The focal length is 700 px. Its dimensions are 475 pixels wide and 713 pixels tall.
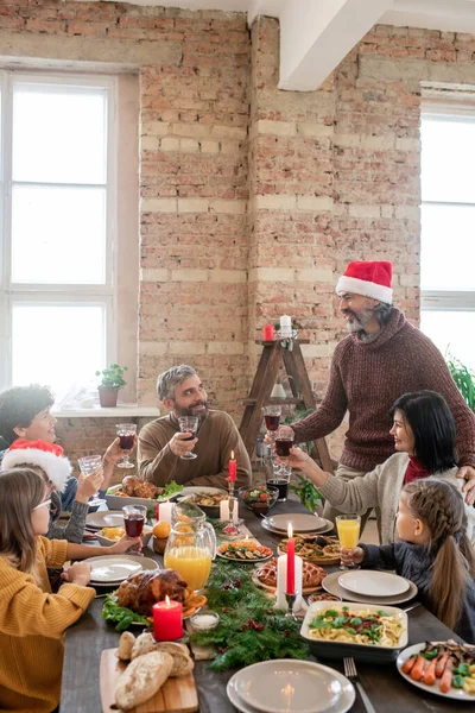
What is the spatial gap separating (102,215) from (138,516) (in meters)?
3.09

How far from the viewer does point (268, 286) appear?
14.8 ft

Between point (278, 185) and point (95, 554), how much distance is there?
119 inches

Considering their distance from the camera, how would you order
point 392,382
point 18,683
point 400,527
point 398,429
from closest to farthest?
point 18,683 → point 400,527 → point 398,429 → point 392,382

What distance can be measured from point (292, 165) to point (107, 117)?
1.32 meters

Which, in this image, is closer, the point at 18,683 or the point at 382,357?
the point at 18,683

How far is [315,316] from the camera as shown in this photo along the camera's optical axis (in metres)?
4.60

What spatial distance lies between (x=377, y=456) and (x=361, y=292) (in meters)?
0.74

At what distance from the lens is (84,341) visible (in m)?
4.79

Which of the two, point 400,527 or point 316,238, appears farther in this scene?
point 316,238

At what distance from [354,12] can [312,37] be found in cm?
39

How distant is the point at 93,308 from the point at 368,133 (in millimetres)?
2238

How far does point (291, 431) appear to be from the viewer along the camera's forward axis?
2639 mm

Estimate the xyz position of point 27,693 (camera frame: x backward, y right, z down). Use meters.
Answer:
(-1.72, -0.51, 0.82)

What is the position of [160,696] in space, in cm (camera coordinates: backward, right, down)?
(-131, -14, 63)

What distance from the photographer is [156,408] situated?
4602 millimetres

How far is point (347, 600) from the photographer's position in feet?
5.83

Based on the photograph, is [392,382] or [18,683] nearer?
[18,683]

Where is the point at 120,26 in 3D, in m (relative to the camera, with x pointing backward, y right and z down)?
(-4.57, -0.76, -2.13)

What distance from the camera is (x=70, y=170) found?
4.75m

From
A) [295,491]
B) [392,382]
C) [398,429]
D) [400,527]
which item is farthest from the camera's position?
[295,491]

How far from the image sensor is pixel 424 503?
6.61ft

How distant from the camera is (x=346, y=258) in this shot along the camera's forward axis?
483 centimetres
